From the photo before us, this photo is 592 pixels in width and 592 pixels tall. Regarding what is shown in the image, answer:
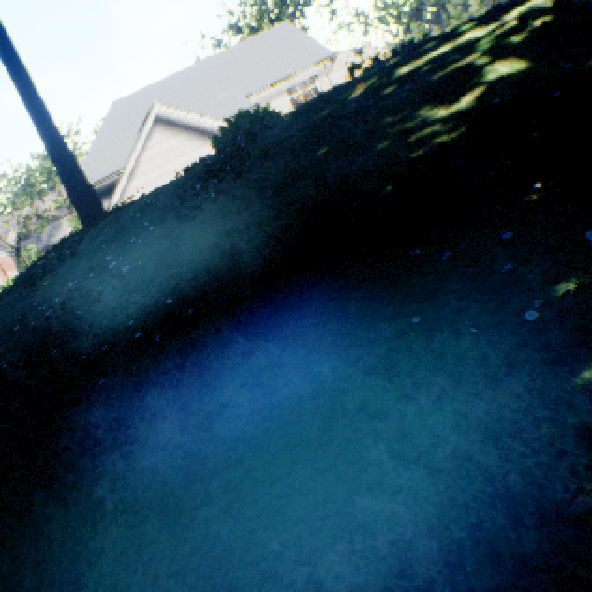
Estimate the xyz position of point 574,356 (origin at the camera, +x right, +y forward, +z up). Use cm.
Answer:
(153, 371, -35)

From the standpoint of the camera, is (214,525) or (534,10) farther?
(534,10)

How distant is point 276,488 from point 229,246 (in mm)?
3491

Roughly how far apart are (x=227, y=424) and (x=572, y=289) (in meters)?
2.40

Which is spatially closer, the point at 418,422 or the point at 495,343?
the point at 418,422

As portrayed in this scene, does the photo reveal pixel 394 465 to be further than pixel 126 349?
No

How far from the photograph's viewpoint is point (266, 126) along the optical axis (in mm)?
9470

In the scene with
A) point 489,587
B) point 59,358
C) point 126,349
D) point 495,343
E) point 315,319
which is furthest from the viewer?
point 59,358

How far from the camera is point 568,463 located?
323 centimetres

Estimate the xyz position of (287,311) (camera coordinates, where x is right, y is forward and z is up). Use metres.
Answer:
(-0.09, 5.13, -0.13)

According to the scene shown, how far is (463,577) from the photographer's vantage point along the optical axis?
293 cm

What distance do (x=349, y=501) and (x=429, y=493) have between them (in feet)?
1.43

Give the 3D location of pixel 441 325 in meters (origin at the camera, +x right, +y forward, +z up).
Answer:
(0.95, 4.31, -0.20)

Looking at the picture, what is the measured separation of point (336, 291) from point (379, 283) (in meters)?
0.36

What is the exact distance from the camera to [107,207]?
32935 mm

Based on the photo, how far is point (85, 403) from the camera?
5.56 metres

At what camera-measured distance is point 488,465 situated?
337 cm

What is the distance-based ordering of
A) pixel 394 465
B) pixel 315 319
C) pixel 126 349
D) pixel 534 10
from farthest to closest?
1. pixel 534 10
2. pixel 126 349
3. pixel 315 319
4. pixel 394 465

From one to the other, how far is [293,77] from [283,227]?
4141cm

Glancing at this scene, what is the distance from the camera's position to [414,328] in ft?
14.4

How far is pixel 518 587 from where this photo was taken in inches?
111

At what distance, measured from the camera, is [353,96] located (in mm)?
8545

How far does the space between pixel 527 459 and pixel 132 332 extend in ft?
13.6
